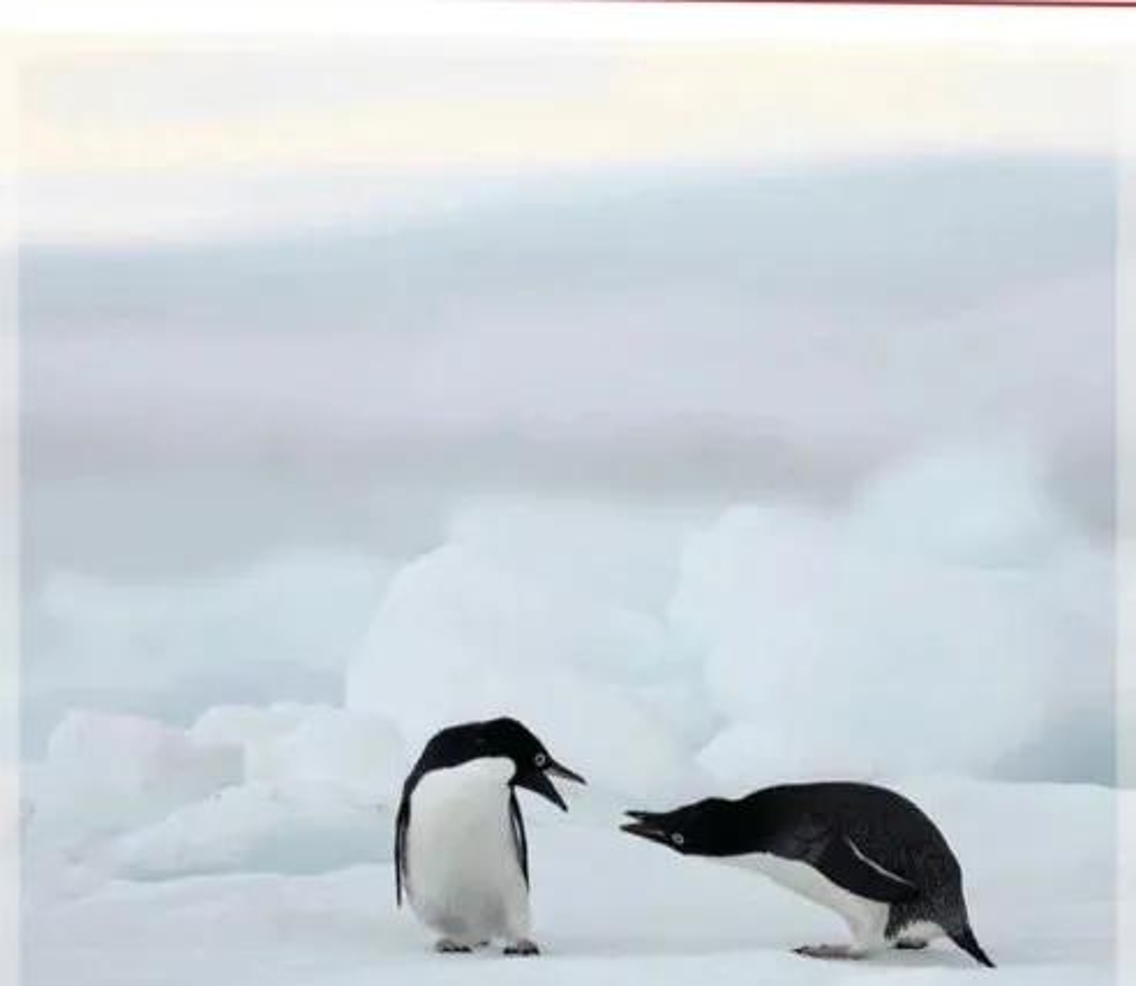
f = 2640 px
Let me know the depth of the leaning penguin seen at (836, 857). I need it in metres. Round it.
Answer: 4.6 metres
